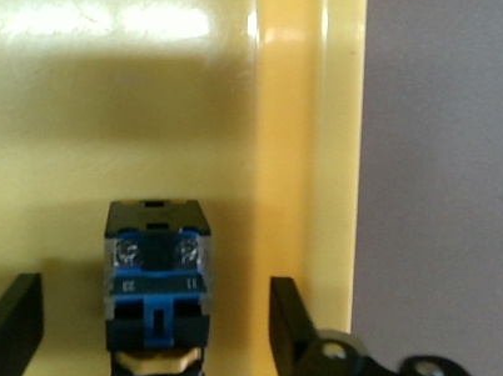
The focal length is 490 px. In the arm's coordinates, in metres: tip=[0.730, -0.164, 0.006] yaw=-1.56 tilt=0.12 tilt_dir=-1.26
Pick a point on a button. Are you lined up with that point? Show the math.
Button: pixel (157, 285)
Spot straight below the gripper: (159, 296)
Gap right in the picture ≈ -0.002 m
Gap up in the picture ≈ 0.017 m
Picture right, in the arm's axes = (cos(yaw), sin(yaw)) = (cos(-1.56), sin(-1.56)) = (0.011, -1.000)
Picture up, in the arm's axes = (-sin(yaw), cos(yaw)) = (1.000, 0.011)
Move = gap right * picture right + gap up * picture up = -0.002 * (0.011, -1.000) + 0.017 * (1.000, 0.011) = (0.017, 0.002) m
Target = tip + move = (0.730, -0.164) + (0.017, 0.002) = (0.747, -0.162) m
Distance to move = sqrt(0.017^2 + 0.002^2) = 0.017 m
Lined up (within 0.02 m)? 0.017 < 0.02, so yes
